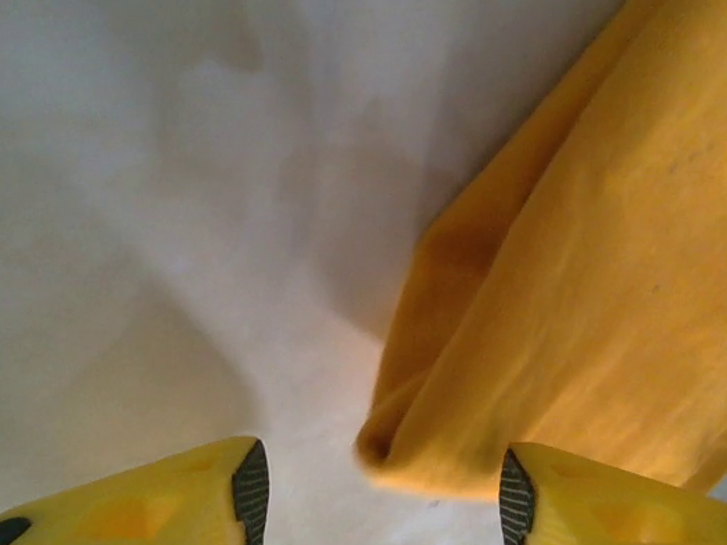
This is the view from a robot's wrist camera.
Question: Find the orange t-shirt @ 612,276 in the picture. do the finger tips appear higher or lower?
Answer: lower

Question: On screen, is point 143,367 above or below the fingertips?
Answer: above

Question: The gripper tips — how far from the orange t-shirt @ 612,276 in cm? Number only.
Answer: 6.3

